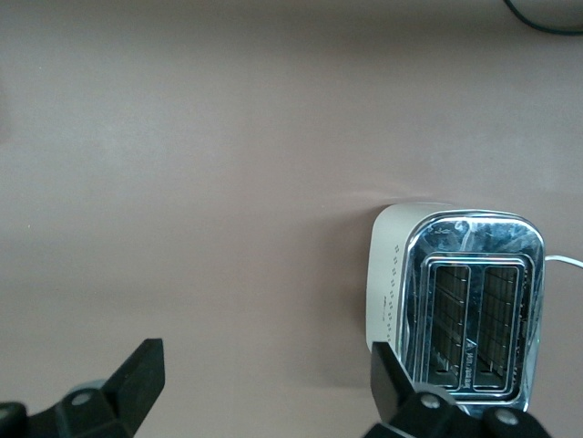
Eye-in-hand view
The camera is separated from point (332, 164) by 53.2 cm.
The camera is separated from point (391, 343) by 40.0 cm.
The camera is separated from point (140, 230) by 53.8 cm.
The camera is separated from point (442, 416) by 9.8 cm.
The camera is separated from point (238, 40) by 51.1 cm.
The camera is separated from point (13, 111) by 51.8 cm.
As the crow flies, point (53, 105) to point (391, 343) is 57.4 cm.
